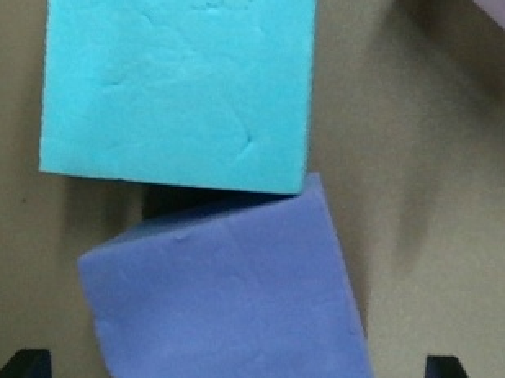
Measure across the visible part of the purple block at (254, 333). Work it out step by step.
Physical size ≈ 6.0 cm
Edges: (110, 375), (356, 305)
Size in the image = √((356 - 110)² + (375 - 305)²) = 256 px
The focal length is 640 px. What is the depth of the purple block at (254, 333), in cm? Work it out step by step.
Depth = focal length · physical size / size in the image = 640 · 6.0 / 256 = 15.0 cm
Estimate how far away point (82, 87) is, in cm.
14.6
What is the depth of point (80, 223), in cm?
20.7
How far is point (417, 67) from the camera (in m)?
0.198
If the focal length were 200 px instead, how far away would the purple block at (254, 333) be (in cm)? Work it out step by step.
Depth = focal length · physical size / size in the image = 200 · 6.0 / 256 = 4.7 cm
